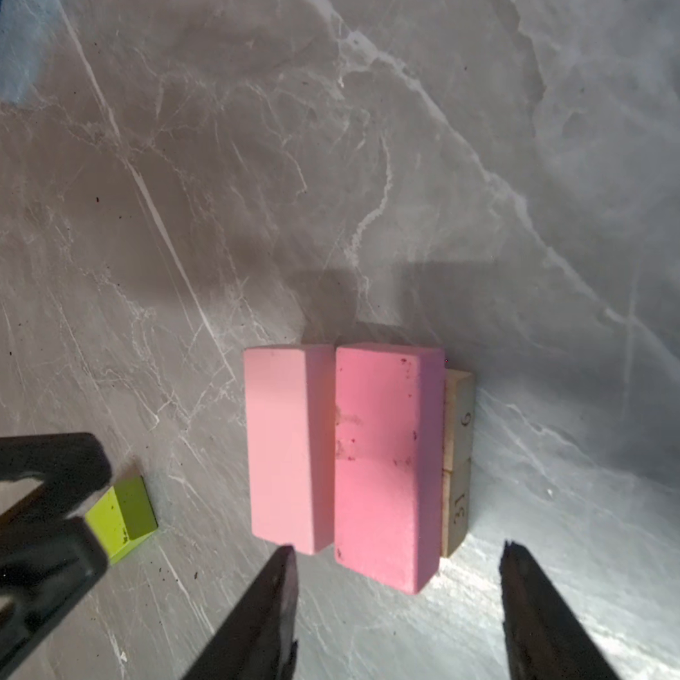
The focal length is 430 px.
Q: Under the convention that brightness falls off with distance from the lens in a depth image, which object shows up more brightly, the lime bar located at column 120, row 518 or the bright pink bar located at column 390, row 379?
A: The bright pink bar
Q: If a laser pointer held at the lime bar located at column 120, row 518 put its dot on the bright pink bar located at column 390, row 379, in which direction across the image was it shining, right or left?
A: Right
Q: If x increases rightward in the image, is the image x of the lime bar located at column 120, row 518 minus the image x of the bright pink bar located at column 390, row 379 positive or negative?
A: Negative
